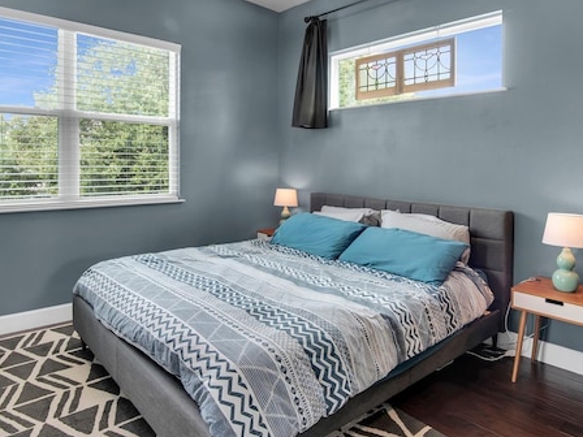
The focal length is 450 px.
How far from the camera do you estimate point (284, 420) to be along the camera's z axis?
64.1 inches

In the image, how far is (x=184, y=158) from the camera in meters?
4.27

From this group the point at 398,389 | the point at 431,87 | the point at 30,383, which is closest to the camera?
the point at 398,389

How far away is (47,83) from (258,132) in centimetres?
195

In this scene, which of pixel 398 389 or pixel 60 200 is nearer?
pixel 398 389

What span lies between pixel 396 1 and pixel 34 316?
150 inches

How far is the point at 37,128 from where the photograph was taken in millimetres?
3518

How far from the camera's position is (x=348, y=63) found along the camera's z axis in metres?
4.21

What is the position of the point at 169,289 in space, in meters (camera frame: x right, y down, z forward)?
(-0.64, 0.38, 2.45)

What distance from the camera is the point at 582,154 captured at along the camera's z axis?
2600 millimetres

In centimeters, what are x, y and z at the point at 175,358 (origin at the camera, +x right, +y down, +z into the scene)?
(-46, 56, 183)

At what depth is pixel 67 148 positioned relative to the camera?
364 cm

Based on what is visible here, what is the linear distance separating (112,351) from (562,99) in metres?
3.02

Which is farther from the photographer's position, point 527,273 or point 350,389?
point 527,273

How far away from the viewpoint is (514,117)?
2.92m

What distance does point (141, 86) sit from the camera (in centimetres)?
401

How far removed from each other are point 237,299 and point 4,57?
2572 mm

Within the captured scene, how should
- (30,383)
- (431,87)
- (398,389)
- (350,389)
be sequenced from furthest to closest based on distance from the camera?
(431,87) → (30,383) → (398,389) → (350,389)

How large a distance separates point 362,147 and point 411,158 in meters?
0.56

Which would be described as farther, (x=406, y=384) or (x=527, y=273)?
(x=527, y=273)

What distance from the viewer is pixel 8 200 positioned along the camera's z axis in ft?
11.3

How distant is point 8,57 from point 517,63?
3.56 metres

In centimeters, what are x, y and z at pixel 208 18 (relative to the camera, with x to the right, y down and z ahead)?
(-77, -189, 431)
